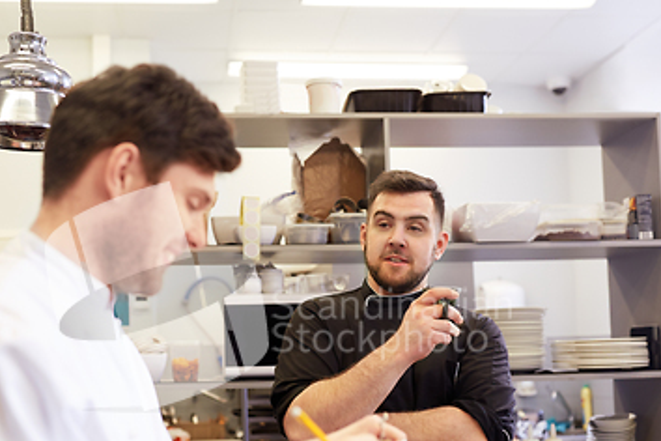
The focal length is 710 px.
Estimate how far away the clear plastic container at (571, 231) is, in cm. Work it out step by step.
Edges: (536, 232), (600, 230)
Physical size ≈ 23.1 cm
Size in pixels = √((600 - 536)² + (232 - 230)²) = 64 px
Distance from the camera = focal length · physical size / size in pixels = 710 · 23.1 / 64 = 256.3 cm
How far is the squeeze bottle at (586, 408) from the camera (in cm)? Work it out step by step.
Edges: (585, 384), (586, 426)
Physical size ≈ 26.3 cm
Size in pixels = √((586 - 585)² + (426 - 384)²) = 42 px
Distance from the camera = focal length · physical size / size in pixels = 710 · 26.3 / 42 = 444.6 cm
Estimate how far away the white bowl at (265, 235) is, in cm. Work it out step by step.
Edges: (236, 231), (278, 231)
Physical size ≈ 14.5 cm
Size in pixels = 278 - 236 = 42 px
Distance from the camera = focal length · physical size / size in pixels = 710 · 14.5 / 42 = 245.1 cm
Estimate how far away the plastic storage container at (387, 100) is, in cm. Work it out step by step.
Edges: (345, 100), (420, 100)
Physical size ≈ 26.9 cm
Size in pixels = 420 - 345 = 75 px
Distance from the camera = focal length · physical size / size in pixels = 710 · 26.9 / 75 = 254.7 cm
